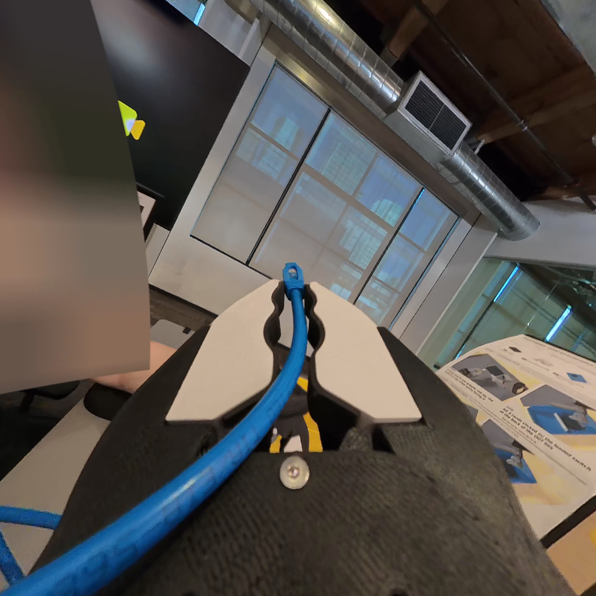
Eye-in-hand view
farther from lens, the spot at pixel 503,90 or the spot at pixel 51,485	spot at pixel 503,90
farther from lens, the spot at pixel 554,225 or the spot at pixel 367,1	spot at pixel 554,225
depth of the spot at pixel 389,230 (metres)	3.37
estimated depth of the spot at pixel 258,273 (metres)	3.09
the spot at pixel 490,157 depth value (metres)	2.92
